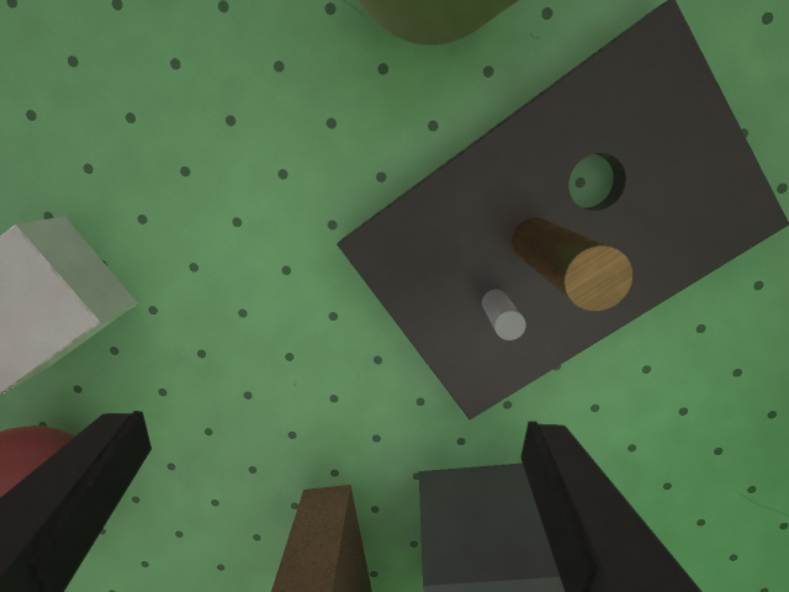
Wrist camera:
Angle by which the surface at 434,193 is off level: 0°
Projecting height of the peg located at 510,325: 2.8 centimetres
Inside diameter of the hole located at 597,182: 2.0 centimetres
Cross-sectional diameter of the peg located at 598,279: 1.7 centimetres
